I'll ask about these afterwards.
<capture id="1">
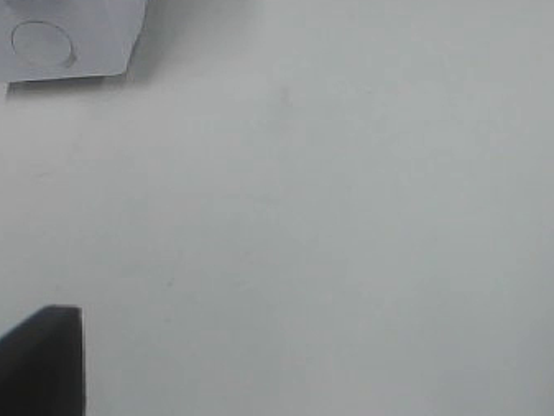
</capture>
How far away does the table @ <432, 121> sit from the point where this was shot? 470mm
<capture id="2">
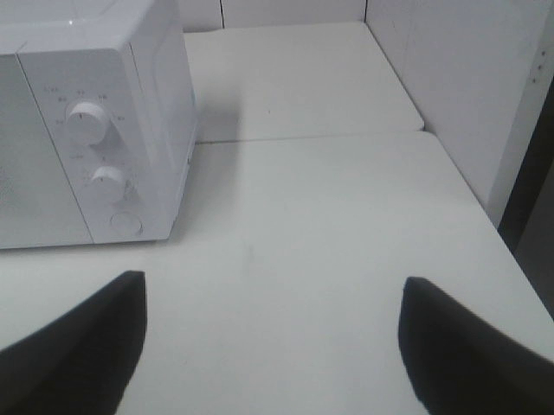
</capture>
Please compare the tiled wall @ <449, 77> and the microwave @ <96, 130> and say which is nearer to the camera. the microwave
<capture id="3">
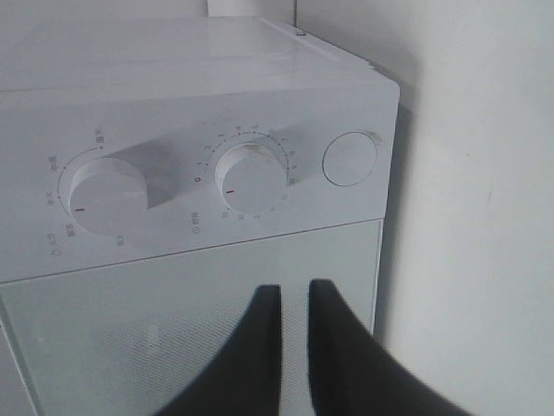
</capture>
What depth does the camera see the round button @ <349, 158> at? 280mm
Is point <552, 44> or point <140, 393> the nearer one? point <552, 44>
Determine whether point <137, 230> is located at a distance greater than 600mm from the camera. no
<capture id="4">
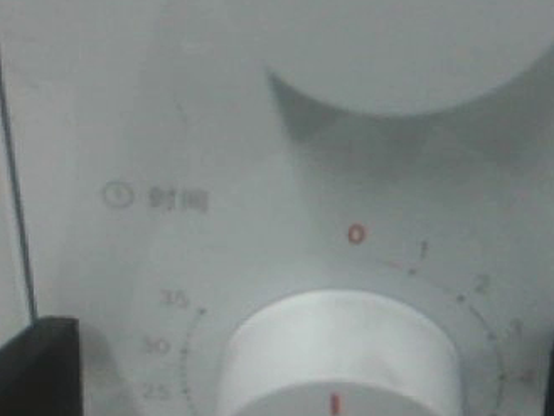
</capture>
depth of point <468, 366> 125mm
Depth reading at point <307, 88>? 84mm
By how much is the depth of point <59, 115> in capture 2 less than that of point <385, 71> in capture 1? 85mm
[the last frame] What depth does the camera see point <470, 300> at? 118mm
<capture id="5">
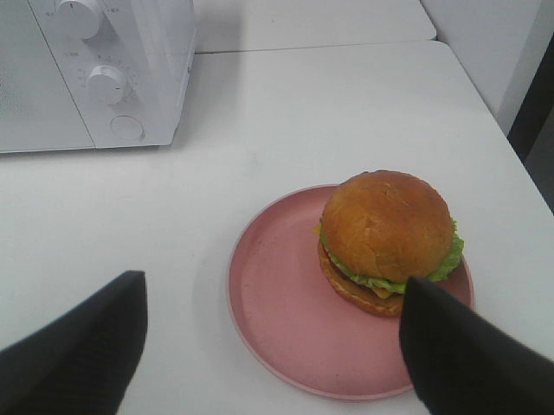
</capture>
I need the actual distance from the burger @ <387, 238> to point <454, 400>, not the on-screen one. 200mm
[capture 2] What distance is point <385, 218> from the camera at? 539mm
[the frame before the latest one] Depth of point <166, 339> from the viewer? 126mm
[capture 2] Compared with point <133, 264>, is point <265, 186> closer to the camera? no
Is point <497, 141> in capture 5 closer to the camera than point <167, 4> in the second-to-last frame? no
